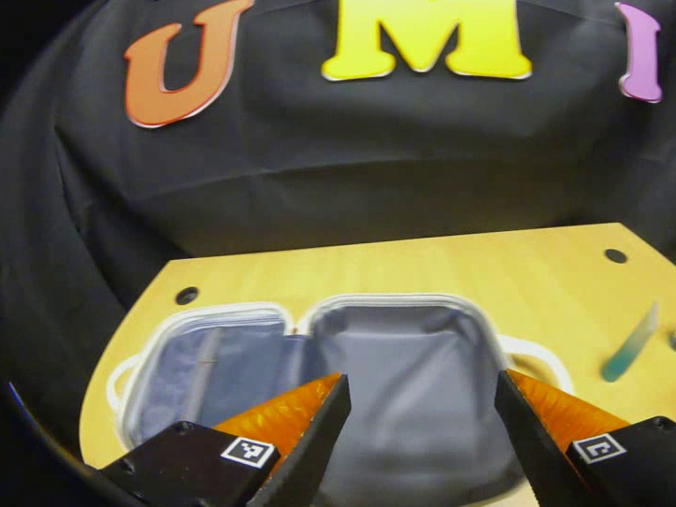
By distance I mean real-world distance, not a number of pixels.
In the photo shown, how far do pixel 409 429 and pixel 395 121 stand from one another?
1.550 feet

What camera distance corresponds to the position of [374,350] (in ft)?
1.07

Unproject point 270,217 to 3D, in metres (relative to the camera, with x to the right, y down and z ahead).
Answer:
(-0.129, -0.074, 0.547)

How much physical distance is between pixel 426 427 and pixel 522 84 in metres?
0.57

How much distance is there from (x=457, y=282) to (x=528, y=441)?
37.3 centimetres

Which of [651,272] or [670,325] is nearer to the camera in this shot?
[670,325]

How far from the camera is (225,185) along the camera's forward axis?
0.52 meters

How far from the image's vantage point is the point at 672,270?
0.953ft

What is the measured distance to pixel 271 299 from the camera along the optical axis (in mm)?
461

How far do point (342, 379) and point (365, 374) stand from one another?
0.18 m

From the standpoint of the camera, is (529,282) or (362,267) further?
(362,267)

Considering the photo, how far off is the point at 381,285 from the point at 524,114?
40.8 cm

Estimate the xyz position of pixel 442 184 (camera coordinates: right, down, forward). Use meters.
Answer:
(0.175, -0.136, 0.474)

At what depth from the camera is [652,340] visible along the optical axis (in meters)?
0.21

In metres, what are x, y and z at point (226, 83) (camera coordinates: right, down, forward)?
(-0.224, -0.324, 0.417)

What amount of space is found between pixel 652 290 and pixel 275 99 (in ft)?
2.42

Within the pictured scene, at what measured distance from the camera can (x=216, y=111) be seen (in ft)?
1.46

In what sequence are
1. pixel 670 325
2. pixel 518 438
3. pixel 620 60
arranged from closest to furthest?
pixel 518 438 → pixel 670 325 → pixel 620 60

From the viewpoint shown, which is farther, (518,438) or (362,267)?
(362,267)

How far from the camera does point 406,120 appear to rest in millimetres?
418

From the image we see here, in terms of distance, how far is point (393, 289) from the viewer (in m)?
0.44

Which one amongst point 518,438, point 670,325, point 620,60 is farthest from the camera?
point 620,60

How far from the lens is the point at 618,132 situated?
33.8 centimetres
